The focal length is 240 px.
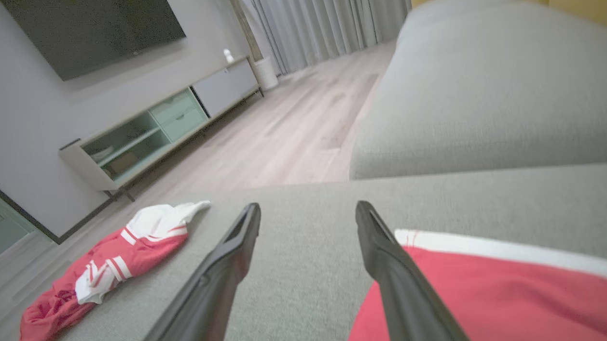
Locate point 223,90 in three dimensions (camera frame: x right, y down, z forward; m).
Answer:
(-0.814, -0.816, 2.495)

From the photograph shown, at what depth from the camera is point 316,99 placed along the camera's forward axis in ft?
7.00

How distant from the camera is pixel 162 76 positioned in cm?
235.2

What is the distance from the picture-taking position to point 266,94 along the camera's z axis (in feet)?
10.34

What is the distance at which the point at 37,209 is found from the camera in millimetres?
1534

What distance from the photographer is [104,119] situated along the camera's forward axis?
1920 millimetres

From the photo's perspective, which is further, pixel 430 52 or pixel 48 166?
pixel 48 166

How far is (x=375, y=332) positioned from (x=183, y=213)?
342 mm

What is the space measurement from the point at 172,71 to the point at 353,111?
1933mm

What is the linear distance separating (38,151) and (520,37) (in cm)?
255.5

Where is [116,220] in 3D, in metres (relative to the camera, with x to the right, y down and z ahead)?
(-1.268, 0.339, 1.560)

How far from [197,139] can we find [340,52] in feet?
7.51

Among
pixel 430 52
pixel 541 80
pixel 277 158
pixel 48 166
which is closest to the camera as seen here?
pixel 541 80

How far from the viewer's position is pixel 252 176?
4.438 feet

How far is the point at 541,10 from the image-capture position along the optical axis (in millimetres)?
741

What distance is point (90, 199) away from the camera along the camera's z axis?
1796 millimetres

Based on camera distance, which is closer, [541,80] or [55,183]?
[541,80]

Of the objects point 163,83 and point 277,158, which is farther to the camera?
point 163,83

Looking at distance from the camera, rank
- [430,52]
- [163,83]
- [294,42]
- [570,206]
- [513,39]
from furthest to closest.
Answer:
[294,42] > [163,83] > [430,52] > [513,39] > [570,206]

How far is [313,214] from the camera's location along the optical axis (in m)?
0.30

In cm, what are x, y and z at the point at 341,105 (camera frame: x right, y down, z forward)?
(27.7, -46.8, 176.6)

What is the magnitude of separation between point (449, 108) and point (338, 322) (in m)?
0.42

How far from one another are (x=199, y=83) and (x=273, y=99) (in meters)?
0.81
